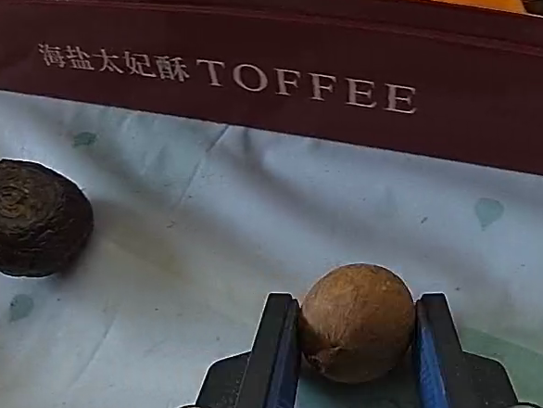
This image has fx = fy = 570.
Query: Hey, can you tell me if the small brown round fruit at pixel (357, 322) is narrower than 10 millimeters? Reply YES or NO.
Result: NO
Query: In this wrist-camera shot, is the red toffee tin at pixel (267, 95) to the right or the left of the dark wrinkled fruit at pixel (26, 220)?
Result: right
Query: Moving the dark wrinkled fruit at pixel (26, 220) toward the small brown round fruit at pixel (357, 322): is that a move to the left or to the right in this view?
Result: right
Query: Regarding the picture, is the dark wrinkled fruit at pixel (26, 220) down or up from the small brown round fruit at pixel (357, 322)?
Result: up
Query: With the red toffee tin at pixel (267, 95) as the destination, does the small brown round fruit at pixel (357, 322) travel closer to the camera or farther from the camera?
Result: farther
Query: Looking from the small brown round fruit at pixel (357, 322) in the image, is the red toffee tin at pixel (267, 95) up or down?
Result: up
